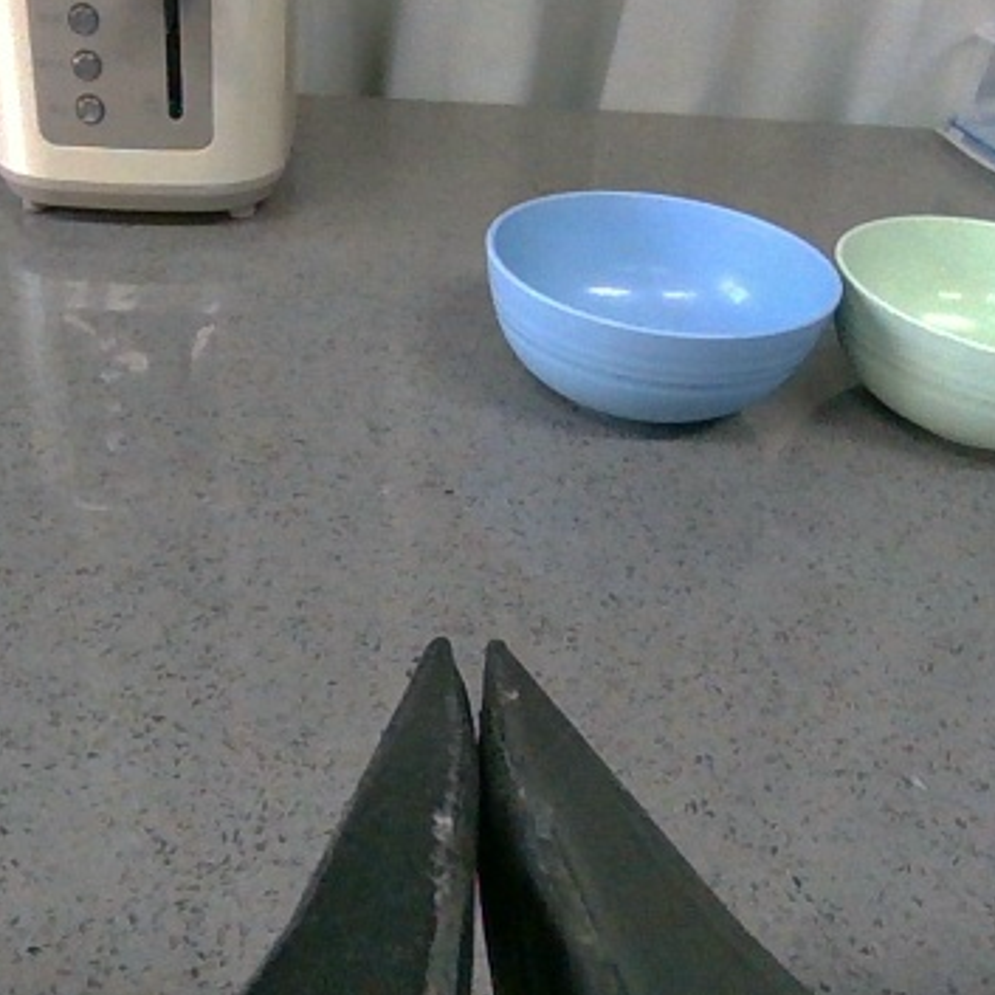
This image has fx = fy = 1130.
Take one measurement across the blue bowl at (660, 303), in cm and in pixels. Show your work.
True size: about 11.9 cm
Edges: (490, 298), (833, 320)
Size in the image = sqrt((833 - 490)^2 + (320 - 298)^2) = 344 px
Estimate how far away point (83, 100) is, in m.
0.529
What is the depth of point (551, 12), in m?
0.773
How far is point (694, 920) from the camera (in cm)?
6.7
